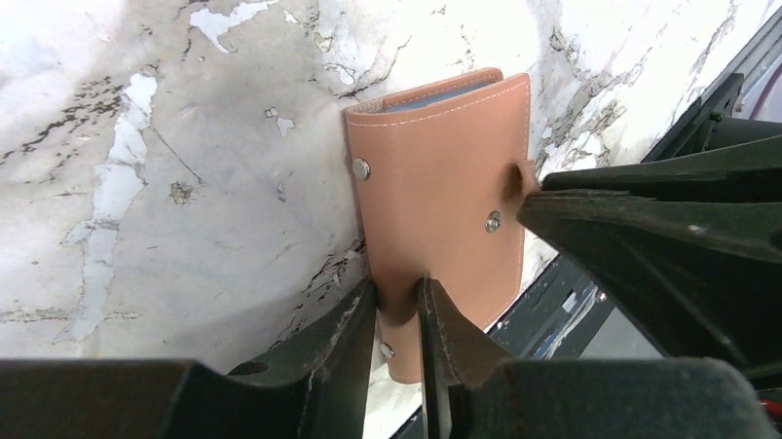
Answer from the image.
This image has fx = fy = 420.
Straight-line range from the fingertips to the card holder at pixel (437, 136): 55 mm.
